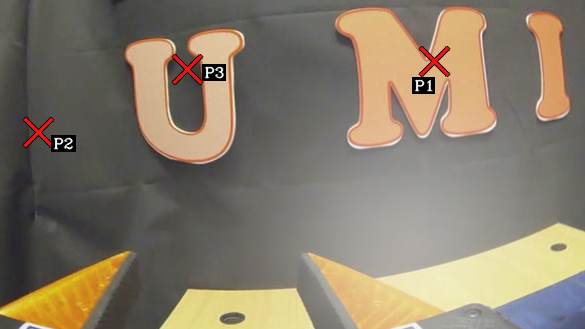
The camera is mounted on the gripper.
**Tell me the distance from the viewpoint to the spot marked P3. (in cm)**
Roughly 73.4 cm

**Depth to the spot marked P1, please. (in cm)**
Roughly 71.5 cm

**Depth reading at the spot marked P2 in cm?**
Roughly 72.5 cm

